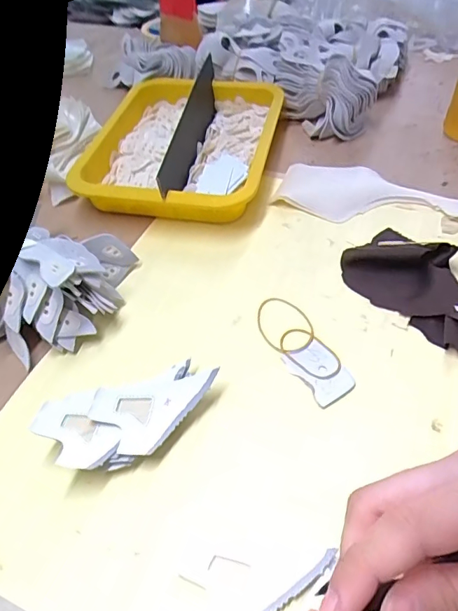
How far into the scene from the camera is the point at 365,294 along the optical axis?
41.4 centimetres

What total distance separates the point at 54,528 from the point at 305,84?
1.776ft

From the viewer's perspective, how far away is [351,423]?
1.107 ft

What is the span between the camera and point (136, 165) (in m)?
0.54

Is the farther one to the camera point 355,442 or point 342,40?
point 342,40

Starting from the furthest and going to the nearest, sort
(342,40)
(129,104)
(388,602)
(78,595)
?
(342,40) > (129,104) > (78,595) > (388,602)

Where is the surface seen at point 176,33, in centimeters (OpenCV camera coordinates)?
(-7.9, -40.5, 70.9)

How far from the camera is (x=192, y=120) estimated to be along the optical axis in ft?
1.81

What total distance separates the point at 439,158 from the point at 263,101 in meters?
0.22

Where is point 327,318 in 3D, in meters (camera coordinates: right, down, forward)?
(0.083, 0.011, 0.400)

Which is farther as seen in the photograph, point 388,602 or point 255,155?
point 255,155

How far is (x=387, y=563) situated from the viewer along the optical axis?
158 millimetres

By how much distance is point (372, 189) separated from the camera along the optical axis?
494 millimetres

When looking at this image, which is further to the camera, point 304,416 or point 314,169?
point 314,169

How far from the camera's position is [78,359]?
386 mm

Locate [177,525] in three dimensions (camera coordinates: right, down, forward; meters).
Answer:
(-0.032, 0.138, 0.298)

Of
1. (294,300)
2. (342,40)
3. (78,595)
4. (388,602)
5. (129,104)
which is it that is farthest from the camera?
(342,40)

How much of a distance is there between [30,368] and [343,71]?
1.493 feet

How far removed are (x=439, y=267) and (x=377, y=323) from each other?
0.255 feet

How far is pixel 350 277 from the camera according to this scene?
42.6cm

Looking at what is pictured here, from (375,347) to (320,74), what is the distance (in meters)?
0.36

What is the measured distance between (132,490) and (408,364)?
0.728 feet

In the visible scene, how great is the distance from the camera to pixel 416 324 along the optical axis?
0.39 meters
